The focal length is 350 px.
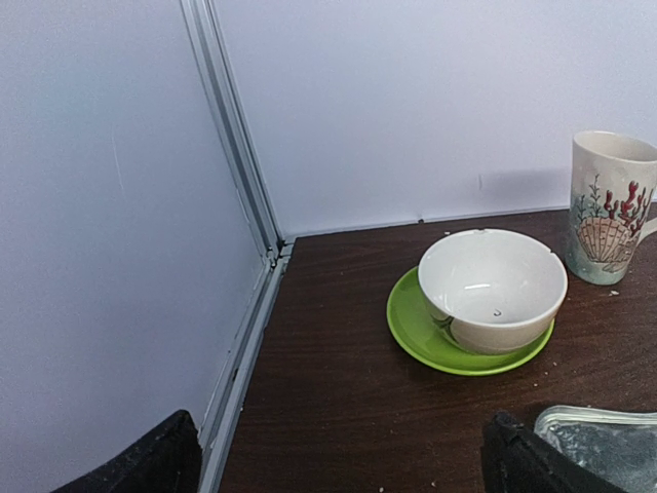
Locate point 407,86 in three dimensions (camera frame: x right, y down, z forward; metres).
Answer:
(0.087, -0.211, 0.388)

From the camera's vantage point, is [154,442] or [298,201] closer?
[154,442]

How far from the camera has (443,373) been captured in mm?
257

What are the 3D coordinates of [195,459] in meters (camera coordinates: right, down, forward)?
(-0.044, 0.064, 0.090)

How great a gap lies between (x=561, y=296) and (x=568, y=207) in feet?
1.034

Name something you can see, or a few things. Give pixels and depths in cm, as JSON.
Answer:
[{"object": "bowl", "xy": [493, 288], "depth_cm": 29.1}, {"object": "green saucer", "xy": [411, 331], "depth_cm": 28.4}]

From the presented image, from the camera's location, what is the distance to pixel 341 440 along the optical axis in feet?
0.745

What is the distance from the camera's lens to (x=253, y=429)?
0.805 feet

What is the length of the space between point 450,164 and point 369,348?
278 millimetres

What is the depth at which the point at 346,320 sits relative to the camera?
0.331m

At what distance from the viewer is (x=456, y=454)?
0.652 feet

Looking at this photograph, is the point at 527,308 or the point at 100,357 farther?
the point at 527,308

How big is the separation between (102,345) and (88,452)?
0.246 feet

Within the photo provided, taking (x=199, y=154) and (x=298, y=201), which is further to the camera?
(x=298, y=201)

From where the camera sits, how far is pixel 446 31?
34.2 centimetres

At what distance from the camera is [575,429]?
18.1 centimetres

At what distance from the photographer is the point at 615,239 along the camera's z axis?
251 millimetres

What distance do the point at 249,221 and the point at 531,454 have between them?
1.511ft
